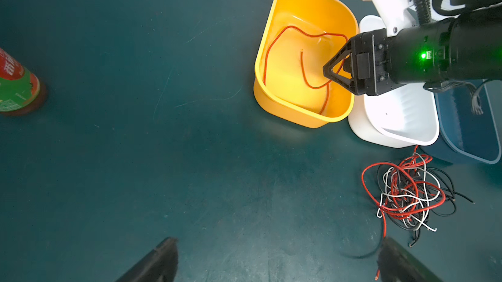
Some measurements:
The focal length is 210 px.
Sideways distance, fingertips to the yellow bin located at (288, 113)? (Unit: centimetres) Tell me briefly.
Best guess: 2 centimetres right.
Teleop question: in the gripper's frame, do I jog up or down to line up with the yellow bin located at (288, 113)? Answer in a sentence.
Shift down.
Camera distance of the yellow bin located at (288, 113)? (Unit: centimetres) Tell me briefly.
Maybe 31 centimetres.
